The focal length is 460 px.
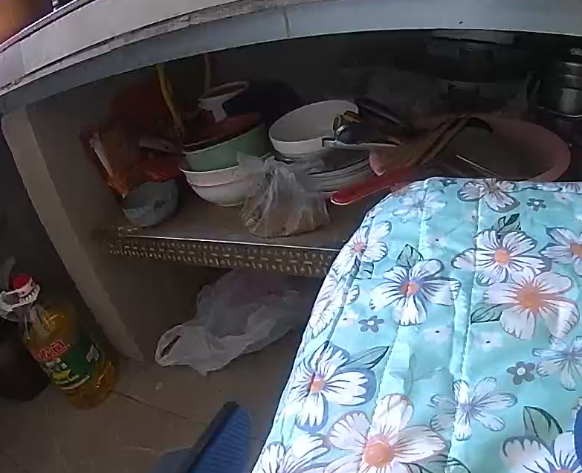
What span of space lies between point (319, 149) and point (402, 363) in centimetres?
45.8

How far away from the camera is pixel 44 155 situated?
0.787 m

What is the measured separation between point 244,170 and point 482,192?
0.404 metres

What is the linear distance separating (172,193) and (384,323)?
605 mm

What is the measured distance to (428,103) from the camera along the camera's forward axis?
73.5cm

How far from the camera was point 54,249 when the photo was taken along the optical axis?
0.990m

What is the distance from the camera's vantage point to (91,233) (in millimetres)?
903

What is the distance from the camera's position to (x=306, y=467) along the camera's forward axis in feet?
0.802

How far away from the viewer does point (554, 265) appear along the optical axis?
305mm

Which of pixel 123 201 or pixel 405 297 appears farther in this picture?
pixel 123 201

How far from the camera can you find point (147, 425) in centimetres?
91.6

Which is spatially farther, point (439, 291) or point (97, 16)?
point (97, 16)

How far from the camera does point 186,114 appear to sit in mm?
1077

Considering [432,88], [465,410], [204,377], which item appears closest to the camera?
[465,410]

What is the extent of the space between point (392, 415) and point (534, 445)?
85 mm

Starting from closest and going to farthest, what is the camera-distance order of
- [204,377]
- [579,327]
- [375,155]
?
[579,327] < [375,155] < [204,377]

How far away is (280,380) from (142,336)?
369mm

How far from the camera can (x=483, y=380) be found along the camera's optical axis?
0.250 m

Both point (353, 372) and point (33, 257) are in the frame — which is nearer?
point (353, 372)

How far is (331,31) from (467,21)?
0.134 meters

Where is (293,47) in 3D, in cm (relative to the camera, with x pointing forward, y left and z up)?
(100.5, 1.5, 43.6)

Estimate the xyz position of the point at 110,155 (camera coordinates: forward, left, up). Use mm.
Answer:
(897, 385, 171)

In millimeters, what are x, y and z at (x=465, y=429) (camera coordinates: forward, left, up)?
(227, -95, -109)
